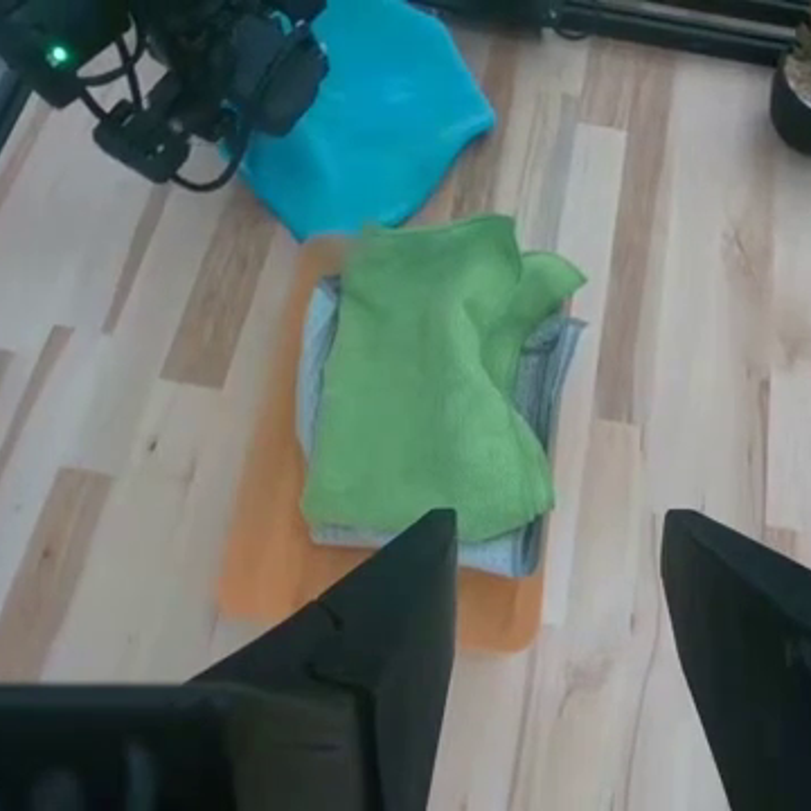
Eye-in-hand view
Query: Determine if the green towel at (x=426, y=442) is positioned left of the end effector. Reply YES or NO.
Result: YES
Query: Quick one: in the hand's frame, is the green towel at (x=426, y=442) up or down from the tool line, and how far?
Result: The gripper should go 0.115 meters down.
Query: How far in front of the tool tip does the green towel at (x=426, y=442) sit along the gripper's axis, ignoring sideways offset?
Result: Around 0.302 meters forward.
